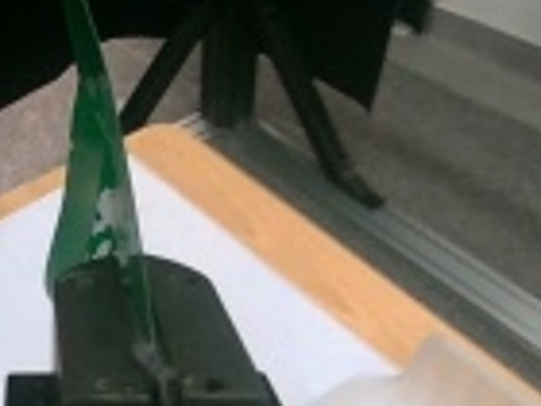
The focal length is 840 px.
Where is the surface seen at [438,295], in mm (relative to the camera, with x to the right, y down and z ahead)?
(259, 153, 1457)

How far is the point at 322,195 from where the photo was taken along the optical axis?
1628 millimetres

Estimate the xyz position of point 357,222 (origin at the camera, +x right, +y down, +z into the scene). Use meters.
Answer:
(0.144, 0.037, 1.579)

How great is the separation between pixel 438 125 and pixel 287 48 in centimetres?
37.2

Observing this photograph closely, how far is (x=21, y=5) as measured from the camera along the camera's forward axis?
4.625 ft

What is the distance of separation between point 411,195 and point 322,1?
1.248ft

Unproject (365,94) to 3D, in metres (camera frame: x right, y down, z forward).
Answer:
(0.158, -0.193, 1.638)

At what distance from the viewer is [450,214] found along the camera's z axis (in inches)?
63.04

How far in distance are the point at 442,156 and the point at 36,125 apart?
0.80 m

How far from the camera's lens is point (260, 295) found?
1.762ft

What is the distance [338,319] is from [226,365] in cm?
45.8

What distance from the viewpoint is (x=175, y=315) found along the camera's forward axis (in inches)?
3.80

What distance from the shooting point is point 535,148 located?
1.75 meters

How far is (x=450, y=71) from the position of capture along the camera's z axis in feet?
6.38

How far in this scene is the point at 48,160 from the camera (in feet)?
5.43

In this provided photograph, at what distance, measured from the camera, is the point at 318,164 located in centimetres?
168.8

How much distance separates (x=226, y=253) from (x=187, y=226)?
0.04m
